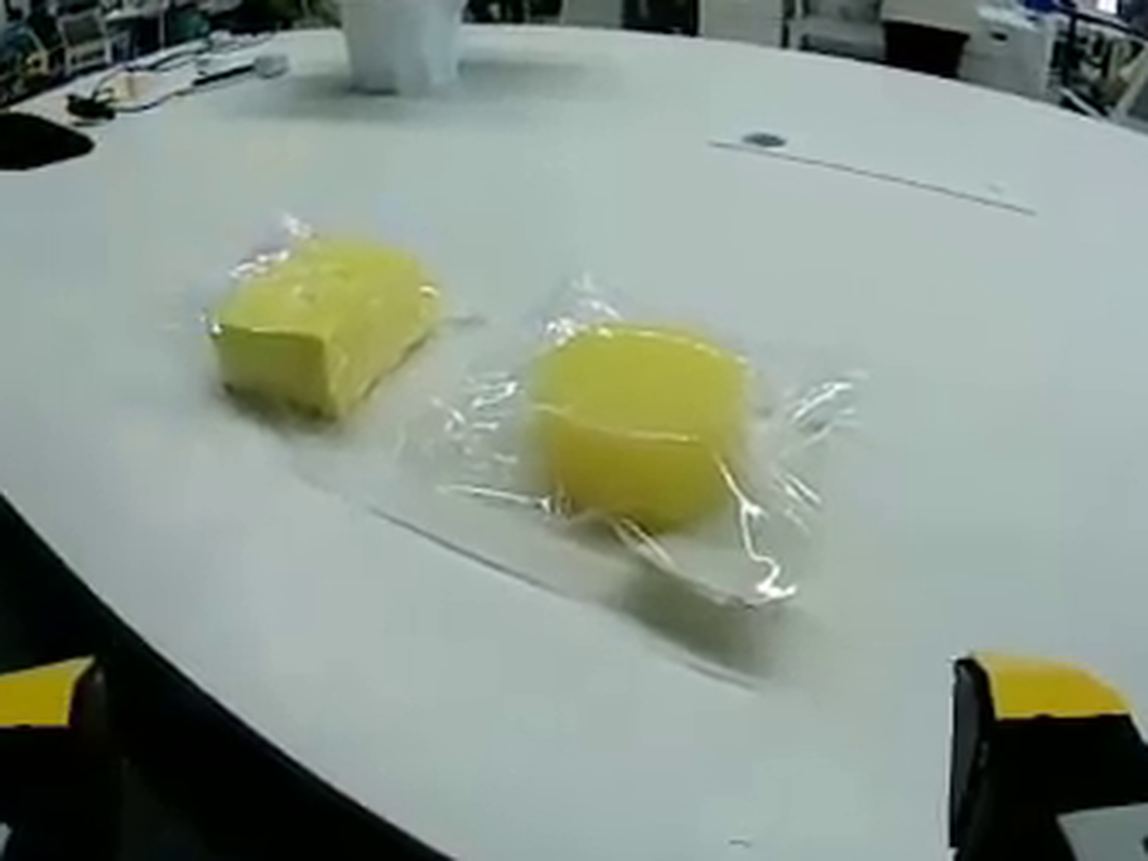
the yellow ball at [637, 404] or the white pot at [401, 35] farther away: white pot
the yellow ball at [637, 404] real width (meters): 0.070
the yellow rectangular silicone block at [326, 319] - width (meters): 0.096
